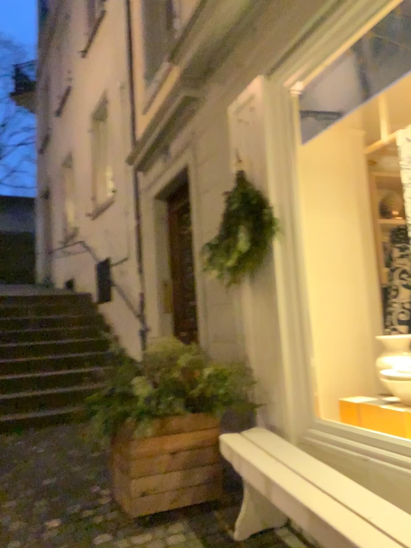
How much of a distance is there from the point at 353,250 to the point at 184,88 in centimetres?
182

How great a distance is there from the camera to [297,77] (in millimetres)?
2492

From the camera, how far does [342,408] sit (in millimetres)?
2252

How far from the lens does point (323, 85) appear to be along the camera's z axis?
2406mm

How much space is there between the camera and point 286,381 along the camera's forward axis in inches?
96.6

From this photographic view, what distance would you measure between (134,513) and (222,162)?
224 centimetres

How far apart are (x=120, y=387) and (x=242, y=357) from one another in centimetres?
85

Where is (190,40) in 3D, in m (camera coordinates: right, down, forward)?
(-0.09, -1.53, 3.08)

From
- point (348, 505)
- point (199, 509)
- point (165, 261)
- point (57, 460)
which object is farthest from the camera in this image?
point (165, 261)

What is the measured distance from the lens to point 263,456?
2.14 m

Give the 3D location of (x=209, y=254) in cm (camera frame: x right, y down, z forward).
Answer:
(3, -8, 263)

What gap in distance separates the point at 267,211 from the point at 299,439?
1.22m

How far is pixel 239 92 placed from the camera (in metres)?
2.95

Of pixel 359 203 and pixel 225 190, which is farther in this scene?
pixel 225 190

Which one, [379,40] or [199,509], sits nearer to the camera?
[379,40]

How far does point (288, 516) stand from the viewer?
5.82 ft

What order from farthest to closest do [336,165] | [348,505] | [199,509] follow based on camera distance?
[336,165] → [199,509] → [348,505]

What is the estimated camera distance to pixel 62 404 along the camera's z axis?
4.74m

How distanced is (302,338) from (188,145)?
2116 mm

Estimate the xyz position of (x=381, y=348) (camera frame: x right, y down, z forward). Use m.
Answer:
(1.01, 0.46, 2.63)

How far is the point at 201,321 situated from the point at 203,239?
0.64 metres

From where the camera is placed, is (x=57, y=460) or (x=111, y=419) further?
(x=57, y=460)

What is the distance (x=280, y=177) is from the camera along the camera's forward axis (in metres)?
2.56
